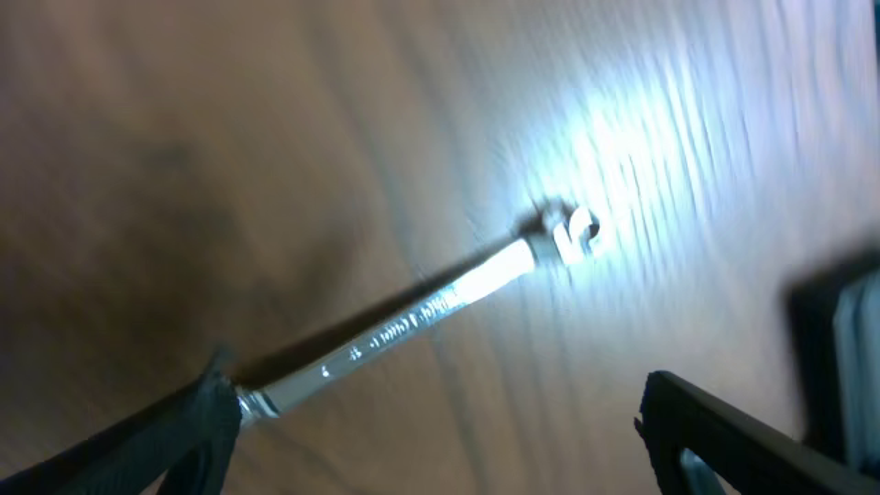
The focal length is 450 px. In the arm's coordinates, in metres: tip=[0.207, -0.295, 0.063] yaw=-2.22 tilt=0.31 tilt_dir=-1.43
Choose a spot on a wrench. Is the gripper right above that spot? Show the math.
Wrench: pixel (428, 305)
Going straight down, the gripper lands at: (391, 298)
Offset right in the picture ≈ 0.013 m
Offset up in the picture ≈ -0.002 m
Picture right, in the arm's axes = (cos(yaw), sin(yaw)) = (cos(-2.22), sin(-2.22)) = (-0.605, -0.797)
Picture up, in the arm's axes = (-sin(yaw), cos(yaw)) = (0.797, -0.605)
Move = offset right * picture right + offset up * picture up = 0.013 * (-0.605, -0.797) + (-0.002) * (0.797, -0.605) = (-0.009, -0.009) m
Target = tip + move = (0.207, -0.295) + (-0.009, -0.009) = (0.198, -0.304) m
Distance to move = sqrt((-0.009)^2 + (-0.009)^2) = 0.013 m
Lined up (within 0.02 m)? 0.013 < 0.02, so yes
